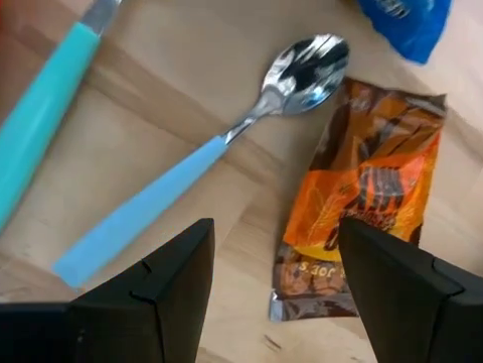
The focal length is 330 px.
The gripper is lined up with the teal-handled utensil once it moves 10.2 centimeters left and 2.2 centimeters up.
The gap between the jaw tips and the orange-and-brown snack packet is about 6.1 centimeters.
From the hand's current position, the blue-handled spoon is to the left.
